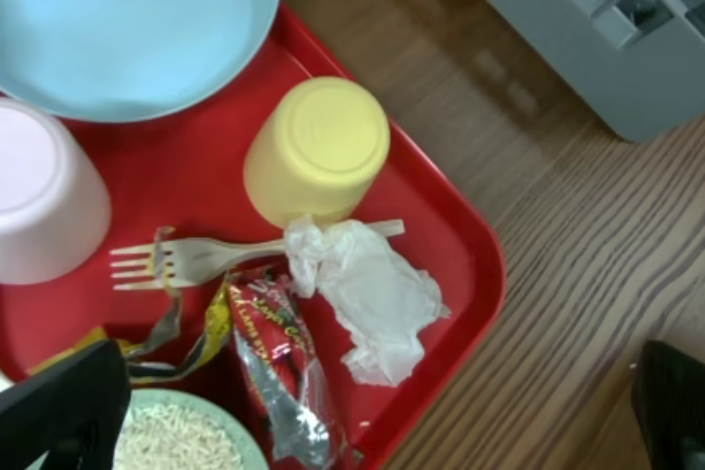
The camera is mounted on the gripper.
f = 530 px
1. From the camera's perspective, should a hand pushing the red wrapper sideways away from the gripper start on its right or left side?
right
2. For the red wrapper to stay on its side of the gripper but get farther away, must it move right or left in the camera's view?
left
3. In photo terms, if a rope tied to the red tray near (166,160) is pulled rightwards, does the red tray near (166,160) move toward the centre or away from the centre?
toward the centre
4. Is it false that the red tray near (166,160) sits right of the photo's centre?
yes
